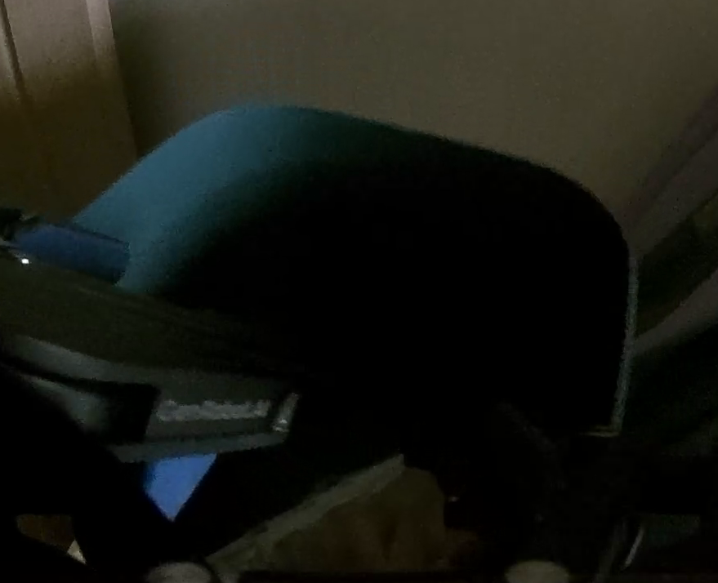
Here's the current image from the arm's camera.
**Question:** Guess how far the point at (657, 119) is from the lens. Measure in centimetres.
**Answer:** 46.8 cm, roughly.

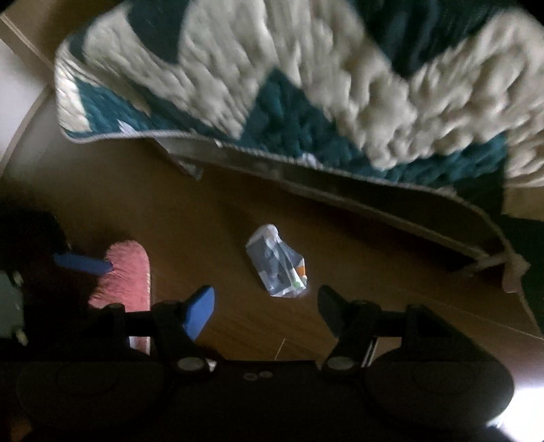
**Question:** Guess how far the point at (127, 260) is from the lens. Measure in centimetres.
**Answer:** 42.6 cm, roughly.

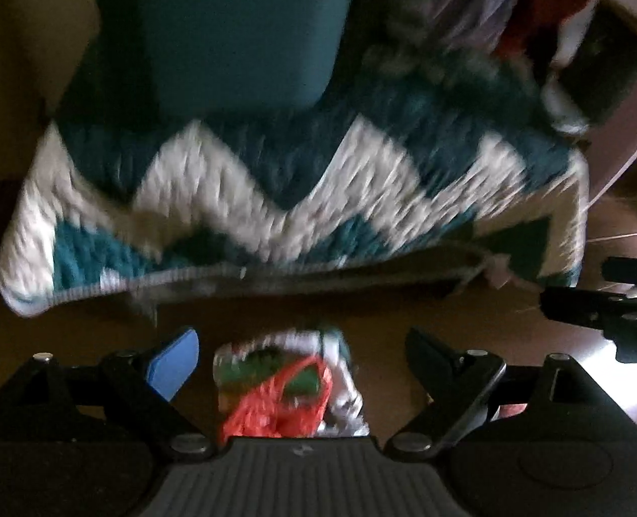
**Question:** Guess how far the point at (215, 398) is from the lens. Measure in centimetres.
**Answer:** 54.1 cm, roughly.

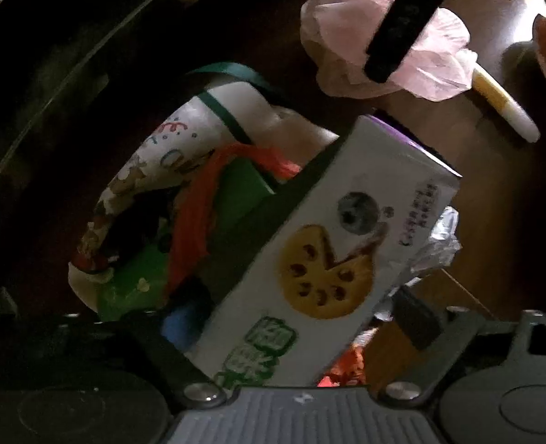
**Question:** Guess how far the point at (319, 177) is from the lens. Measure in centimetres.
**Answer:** 13.6 cm, roughly.

